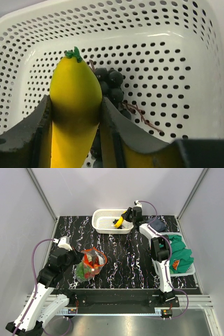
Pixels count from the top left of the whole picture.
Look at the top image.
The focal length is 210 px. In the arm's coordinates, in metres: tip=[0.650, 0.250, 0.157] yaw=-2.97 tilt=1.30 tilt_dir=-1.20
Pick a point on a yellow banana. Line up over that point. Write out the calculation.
Yellow banana: pixel (70, 121)
Where the gripper would land: (78, 101)
Error right in the image ≈ 0.005 m, ignoring height (the point only appears left of the landing spot because of the viewpoint)
Error up in the image ≈ -0.016 m
Image right, in the arm's axes = (cos(yaw), sin(yaw)) = (cos(-2.97), sin(-2.97)) = (-0.985, -0.171)
Image up, in the arm's axes = (-sin(yaw), cos(yaw)) = (0.171, -0.985)
Move = error right × image right + error up × image up = 0.005 × (-0.985, -0.171) + (-0.016) × (0.171, -0.985) = (-0.008, 0.015) m
Goal = tip + move = (0.650, 0.250) + (-0.008, 0.015) = (0.642, 0.265) m
Distance to move = √((-0.008)² + 0.015²) = 0.017 m
Lined up already (within 0.02 m)? 0.017 < 0.02, so yes
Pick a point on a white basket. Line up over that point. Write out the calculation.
White basket: pixel (210, 105)
Where the gripper would land: (78, 101)
Error right in the image ≈ 0.070 m
Error up in the image ≈ 0.010 m
Image right, in the arm's axes = (cos(yaw), sin(yaw)) = (cos(-2.97), sin(-2.97)) = (-0.985, -0.171)
Image up, in the arm's axes = (-sin(yaw), cos(yaw)) = (0.171, -0.985)
Move = error right × image right + error up × image up = 0.070 × (-0.985, -0.171) + 0.010 × (0.171, -0.985) = (-0.067, -0.022) m
Goal = tip + move = (0.650, 0.250) + (-0.067, -0.022) = (0.583, 0.228) m
Distance to move = √((-0.067)² + (-0.022)²) = 0.071 m
Lined up already (within 0.02 m)? 0.071 ≥ 0.02, so no
